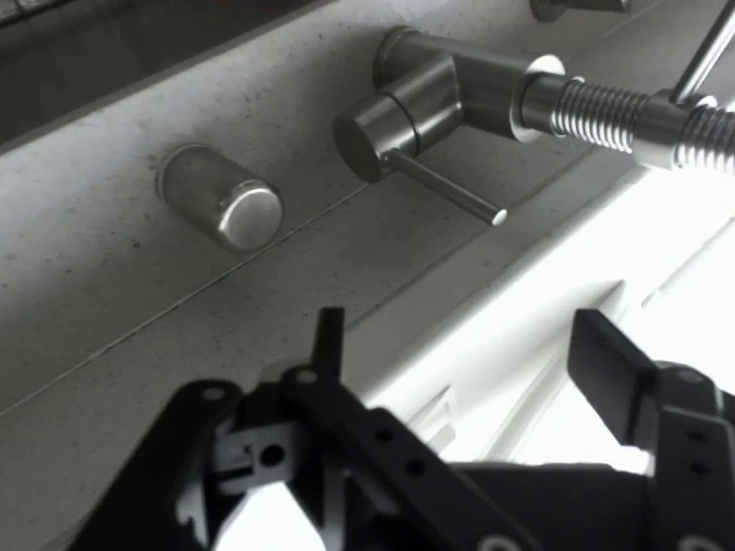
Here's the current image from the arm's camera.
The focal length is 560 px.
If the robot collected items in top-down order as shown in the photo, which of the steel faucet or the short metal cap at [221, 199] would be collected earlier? the steel faucet
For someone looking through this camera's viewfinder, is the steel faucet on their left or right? right
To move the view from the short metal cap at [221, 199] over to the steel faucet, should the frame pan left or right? right
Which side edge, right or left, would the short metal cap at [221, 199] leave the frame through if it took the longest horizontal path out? right
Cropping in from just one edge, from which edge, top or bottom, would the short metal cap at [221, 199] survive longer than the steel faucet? top
